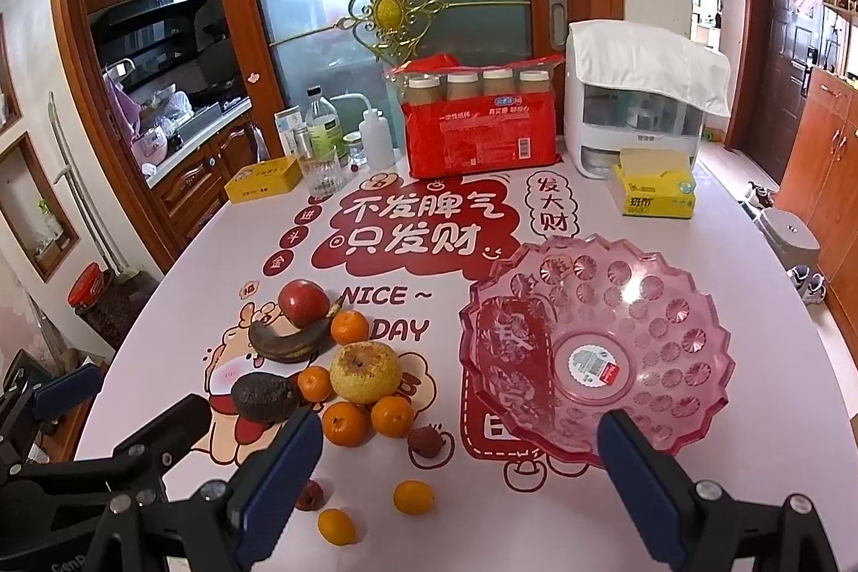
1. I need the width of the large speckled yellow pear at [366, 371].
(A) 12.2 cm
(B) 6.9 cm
B
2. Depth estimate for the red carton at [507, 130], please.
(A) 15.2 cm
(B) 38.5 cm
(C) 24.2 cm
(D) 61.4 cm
D
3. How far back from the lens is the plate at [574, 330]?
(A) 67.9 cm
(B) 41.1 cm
B
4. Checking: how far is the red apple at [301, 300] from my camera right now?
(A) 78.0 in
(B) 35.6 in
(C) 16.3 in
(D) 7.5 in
C
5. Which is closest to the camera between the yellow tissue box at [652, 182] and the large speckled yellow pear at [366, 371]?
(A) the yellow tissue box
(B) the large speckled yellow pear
B
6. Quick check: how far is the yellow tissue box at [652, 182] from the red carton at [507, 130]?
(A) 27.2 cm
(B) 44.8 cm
A
